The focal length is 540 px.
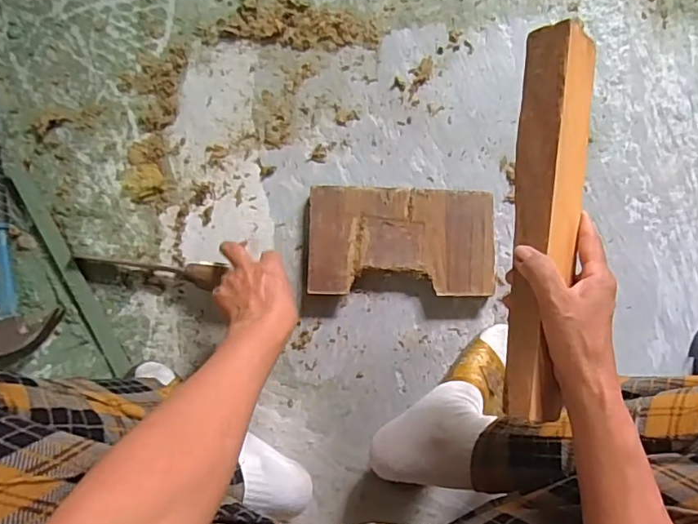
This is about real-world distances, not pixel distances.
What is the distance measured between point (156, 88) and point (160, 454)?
454 mm

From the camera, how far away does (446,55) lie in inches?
26.25

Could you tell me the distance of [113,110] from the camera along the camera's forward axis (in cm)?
63.5

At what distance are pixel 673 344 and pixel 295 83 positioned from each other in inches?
22.10

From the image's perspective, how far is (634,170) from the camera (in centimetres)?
66.0

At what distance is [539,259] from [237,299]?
0.276 metres

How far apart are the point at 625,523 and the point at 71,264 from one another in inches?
22.52

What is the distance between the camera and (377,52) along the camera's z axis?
0.663 m

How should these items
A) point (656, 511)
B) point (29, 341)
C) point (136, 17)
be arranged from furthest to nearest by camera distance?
point (136, 17)
point (29, 341)
point (656, 511)

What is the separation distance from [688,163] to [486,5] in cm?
32.8

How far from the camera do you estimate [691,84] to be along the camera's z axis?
67.4cm

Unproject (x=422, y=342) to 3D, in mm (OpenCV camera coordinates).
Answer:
(88, 95, 631)

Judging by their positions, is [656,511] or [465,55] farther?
[465,55]

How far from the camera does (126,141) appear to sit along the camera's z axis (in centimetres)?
63.3

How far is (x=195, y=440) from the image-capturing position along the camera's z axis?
0.341 m

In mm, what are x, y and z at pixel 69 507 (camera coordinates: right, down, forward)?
(-139, 124, 284)

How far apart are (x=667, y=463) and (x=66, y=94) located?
2.236ft

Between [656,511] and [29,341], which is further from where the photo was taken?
[29,341]

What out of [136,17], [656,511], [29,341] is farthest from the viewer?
[136,17]

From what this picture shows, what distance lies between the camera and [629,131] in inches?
26.27

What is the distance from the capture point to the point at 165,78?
642 mm

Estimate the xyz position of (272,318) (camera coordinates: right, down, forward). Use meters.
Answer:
(-0.066, 0.051, 0.489)

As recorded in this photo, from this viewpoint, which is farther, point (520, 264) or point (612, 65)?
point (612, 65)
